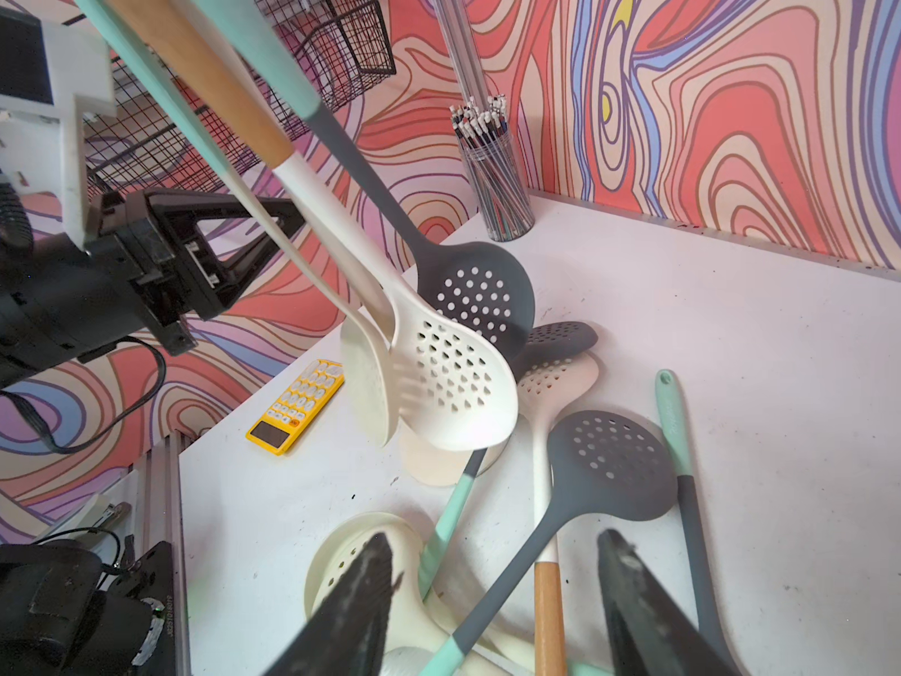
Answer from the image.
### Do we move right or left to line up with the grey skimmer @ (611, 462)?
right

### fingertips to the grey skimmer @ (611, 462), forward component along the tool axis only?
approx. 16.1 cm

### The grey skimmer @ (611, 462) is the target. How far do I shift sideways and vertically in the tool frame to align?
9.1 cm to the right, 12.5 cm down

